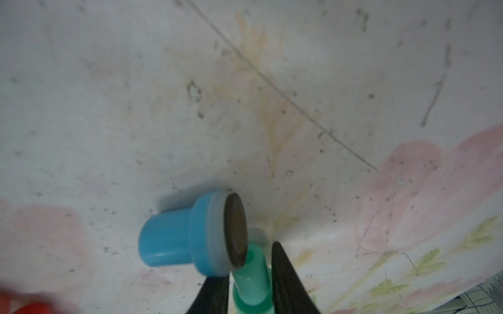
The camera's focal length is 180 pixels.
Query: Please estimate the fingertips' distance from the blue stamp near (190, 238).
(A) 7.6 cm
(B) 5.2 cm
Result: B
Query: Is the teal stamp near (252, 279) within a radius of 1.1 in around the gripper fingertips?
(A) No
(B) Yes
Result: B
